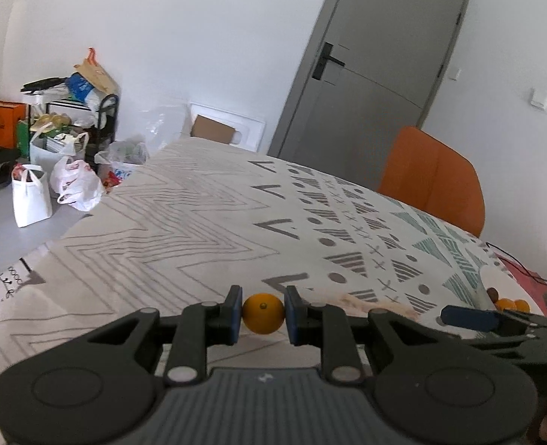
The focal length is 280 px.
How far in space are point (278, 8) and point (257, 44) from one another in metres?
0.259

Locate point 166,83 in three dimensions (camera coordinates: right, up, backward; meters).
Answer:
(-0.633, 0.833, -1.433)

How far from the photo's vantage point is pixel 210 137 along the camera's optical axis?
1.566 meters

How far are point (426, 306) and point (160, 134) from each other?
1.488 meters

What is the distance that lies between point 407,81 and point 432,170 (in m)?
1.049

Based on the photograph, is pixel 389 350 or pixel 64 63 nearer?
pixel 389 350

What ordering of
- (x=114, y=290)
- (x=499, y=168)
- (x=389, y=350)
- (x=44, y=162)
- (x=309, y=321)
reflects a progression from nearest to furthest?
(x=389, y=350) → (x=309, y=321) → (x=114, y=290) → (x=499, y=168) → (x=44, y=162)

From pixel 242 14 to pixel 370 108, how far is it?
3.118ft

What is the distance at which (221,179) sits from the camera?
0.342 m

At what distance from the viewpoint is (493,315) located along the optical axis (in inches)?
6.93

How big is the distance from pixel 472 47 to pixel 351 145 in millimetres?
1092

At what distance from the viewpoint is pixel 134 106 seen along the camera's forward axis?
4.864 ft

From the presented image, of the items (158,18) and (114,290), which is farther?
(158,18)

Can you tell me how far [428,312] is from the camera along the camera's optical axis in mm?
257

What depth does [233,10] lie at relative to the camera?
1232 millimetres

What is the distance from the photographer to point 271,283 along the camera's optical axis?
8.42 inches

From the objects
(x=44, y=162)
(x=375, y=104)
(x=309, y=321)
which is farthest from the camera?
(x=375, y=104)

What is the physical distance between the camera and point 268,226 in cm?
28.4

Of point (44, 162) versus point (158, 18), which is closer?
point (44, 162)

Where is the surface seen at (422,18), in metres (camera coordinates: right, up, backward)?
(0.955, 1.290, -1.226)

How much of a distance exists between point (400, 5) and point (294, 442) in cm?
195.3

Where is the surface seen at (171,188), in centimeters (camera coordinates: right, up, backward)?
(-10.9, 3.7, -28.6)

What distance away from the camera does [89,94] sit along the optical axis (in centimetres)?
120.1
